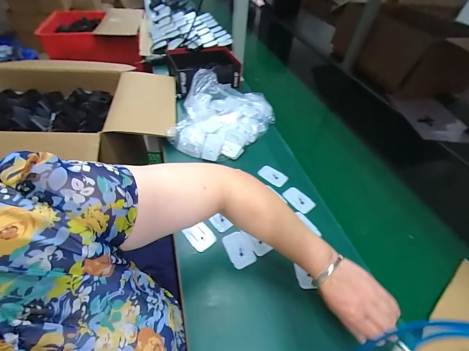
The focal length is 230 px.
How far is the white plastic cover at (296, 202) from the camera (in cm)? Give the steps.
Endpoints: (287, 189), (311, 210)
Real size: about 7.6 cm
Size in the image = sqrt((311 - 287)^2 + (210 - 189)^2) = 32 px
Distance from the camera = focal length * real size / size in the image = 230 * 7.6 / 32 = 54.6 cm
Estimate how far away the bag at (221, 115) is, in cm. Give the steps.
Endpoints: (190, 84), (274, 123)
Real size: about 27.6 cm
Size in the image = sqrt((274 - 190)^2 + (123 - 84)^2) = 93 px
Distance from the camera = focal length * real size / size in the image = 230 * 27.6 / 93 = 68.3 cm
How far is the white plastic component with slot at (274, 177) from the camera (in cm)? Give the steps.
Endpoints: (261, 168), (285, 183)
Real size: about 7.4 cm
Size in the image = sqrt((285 - 261)^2 + (183 - 168)^2) = 28 px
Distance from the camera = focal length * real size / size in the image = 230 * 7.4 / 28 = 60.8 cm
